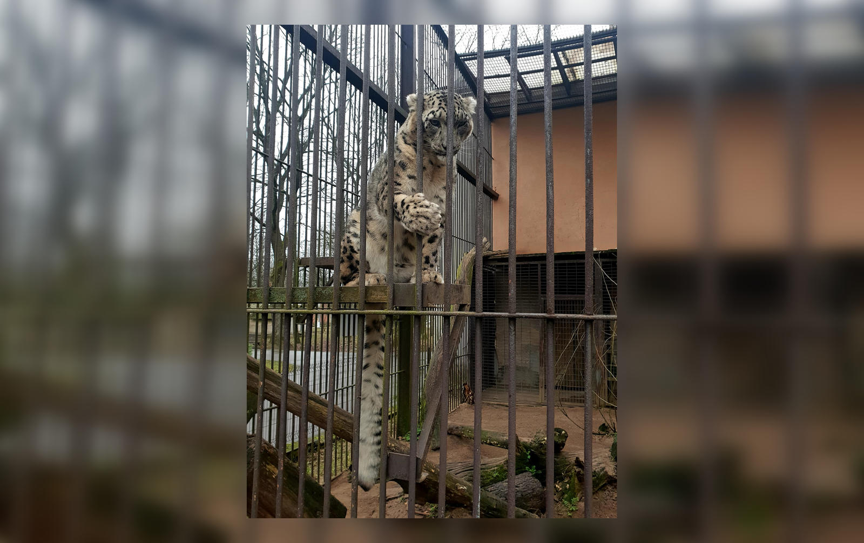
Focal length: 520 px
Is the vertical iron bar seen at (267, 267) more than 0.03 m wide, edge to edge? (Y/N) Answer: N
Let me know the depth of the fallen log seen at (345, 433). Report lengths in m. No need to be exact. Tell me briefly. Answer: 2.7 m from the camera.
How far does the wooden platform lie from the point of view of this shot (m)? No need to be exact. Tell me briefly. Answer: Around 1.9 m.
